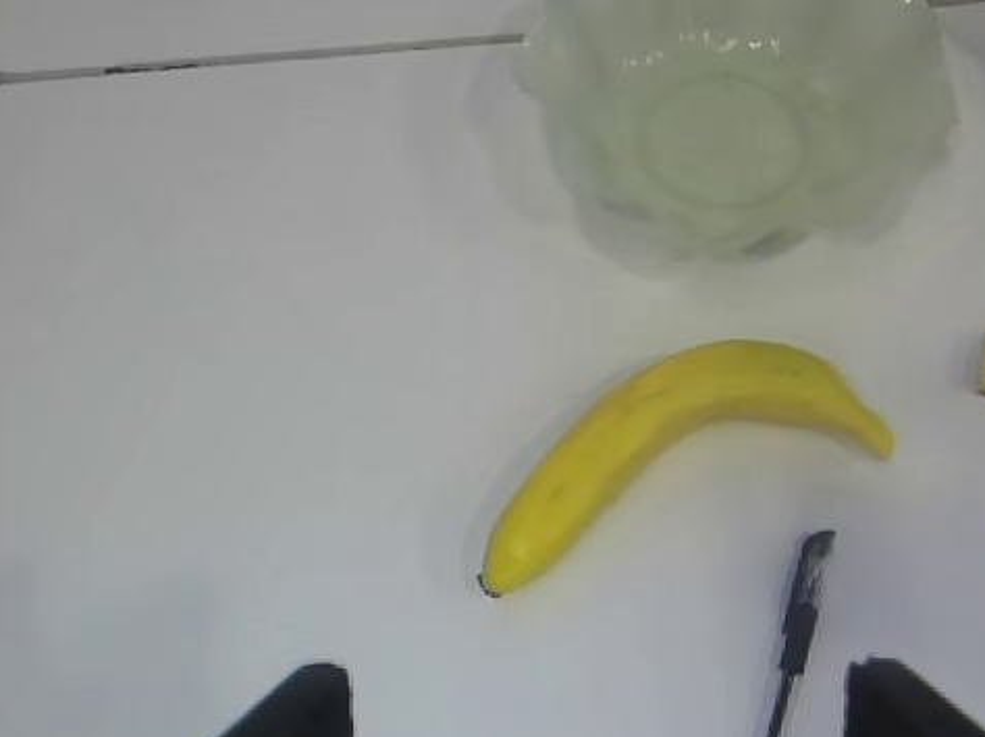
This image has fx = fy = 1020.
Prompt: Which border of the image, left or right, is farther from the pen located at [786, 696]?
Response: left

Prompt: If this photo were printed as a transparency, would the pen located at [786, 696] appear on the left or right when viewed face-down?
Response: left

